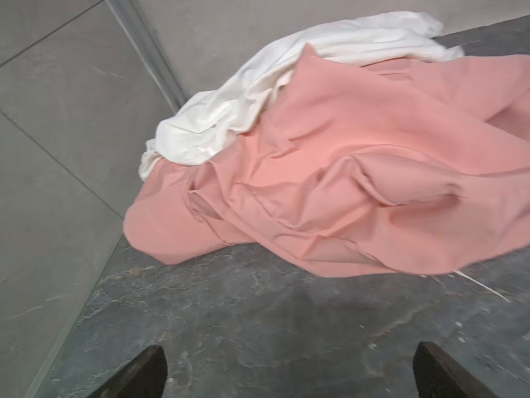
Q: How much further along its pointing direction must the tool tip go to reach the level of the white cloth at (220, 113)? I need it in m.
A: Something like 0.246 m.
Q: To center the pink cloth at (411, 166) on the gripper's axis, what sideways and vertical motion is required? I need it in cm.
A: You'd move 8.6 cm right and 3.8 cm up.
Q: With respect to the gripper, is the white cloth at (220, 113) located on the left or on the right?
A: Left, no doubt.
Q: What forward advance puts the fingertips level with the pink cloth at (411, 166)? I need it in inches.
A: Estimated 4.4 in.
